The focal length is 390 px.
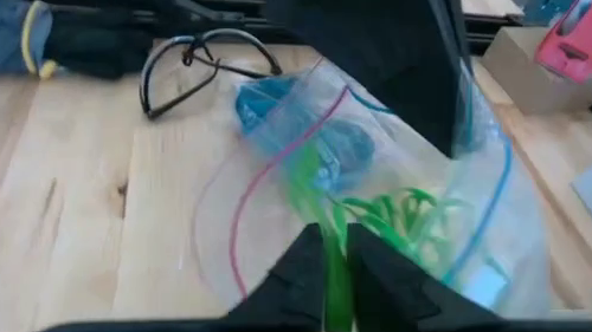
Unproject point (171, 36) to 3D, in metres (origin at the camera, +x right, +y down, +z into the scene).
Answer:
(-0.132, -0.137, 0.416)

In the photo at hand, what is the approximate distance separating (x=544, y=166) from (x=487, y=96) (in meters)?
0.110

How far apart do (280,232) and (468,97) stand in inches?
8.02

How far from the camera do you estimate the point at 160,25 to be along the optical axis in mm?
408

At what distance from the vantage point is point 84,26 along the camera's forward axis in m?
0.364

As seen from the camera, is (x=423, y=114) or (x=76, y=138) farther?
(x=76, y=138)

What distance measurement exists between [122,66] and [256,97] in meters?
0.142

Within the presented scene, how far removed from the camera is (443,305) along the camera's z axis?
0.063 m

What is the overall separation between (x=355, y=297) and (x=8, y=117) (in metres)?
0.354

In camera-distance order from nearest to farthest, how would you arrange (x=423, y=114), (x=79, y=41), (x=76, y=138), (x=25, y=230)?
(x=423, y=114) → (x=25, y=230) → (x=76, y=138) → (x=79, y=41)

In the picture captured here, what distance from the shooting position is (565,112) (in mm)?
468

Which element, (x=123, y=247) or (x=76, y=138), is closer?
(x=123, y=247)

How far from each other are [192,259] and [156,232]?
35mm

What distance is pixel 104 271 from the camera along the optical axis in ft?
0.845

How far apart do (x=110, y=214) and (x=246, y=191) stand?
0.103 meters

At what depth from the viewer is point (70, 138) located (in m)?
0.324

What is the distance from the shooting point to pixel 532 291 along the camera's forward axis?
0.295 meters

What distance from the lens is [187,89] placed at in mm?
381

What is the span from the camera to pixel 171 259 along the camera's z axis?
27.0 centimetres

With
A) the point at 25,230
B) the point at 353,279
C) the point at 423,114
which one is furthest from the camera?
the point at 25,230

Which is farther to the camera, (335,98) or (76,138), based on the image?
(335,98)

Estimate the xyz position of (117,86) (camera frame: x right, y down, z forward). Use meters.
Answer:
(-0.169, -0.075, 0.372)

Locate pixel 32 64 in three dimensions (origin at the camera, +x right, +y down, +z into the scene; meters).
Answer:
(-0.235, -0.090, 0.350)
